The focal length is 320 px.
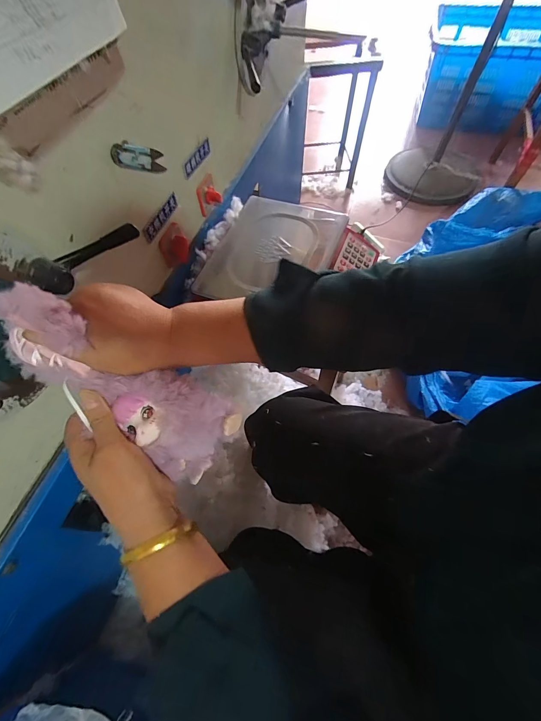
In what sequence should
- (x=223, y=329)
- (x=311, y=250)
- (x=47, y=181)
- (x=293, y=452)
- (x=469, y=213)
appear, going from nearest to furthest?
(x=223, y=329), (x=47, y=181), (x=293, y=452), (x=311, y=250), (x=469, y=213)

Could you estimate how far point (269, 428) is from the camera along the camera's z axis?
461mm

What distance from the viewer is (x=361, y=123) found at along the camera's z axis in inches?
57.66

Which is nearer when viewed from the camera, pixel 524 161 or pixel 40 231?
pixel 40 231

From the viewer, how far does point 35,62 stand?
0.811 feet

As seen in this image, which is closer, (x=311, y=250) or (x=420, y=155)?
(x=311, y=250)

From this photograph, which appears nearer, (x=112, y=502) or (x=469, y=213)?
(x=112, y=502)

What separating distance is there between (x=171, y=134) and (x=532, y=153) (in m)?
1.464

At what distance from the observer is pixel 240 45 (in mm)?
612

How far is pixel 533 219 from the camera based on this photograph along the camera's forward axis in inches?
52.74

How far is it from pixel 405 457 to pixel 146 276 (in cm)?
50.9

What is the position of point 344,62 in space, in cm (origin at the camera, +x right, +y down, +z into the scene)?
(25.7, -103.7, 117.0)

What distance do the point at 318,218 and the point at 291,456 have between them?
1.646ft

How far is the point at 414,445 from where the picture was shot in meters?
0.425

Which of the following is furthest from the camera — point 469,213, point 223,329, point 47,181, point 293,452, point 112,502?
point 469,213

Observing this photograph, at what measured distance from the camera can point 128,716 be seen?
0.391 m

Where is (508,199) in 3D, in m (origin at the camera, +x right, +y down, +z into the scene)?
(0.945, -0.634, 1.319)

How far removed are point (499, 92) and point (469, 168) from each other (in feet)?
1.285

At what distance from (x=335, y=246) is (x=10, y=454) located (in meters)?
0.642

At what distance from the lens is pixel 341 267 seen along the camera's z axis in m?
0.670

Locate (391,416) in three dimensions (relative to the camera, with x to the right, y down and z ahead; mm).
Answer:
(178, 85, 474)

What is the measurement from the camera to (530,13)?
1691mm

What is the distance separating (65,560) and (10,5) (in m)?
0.757
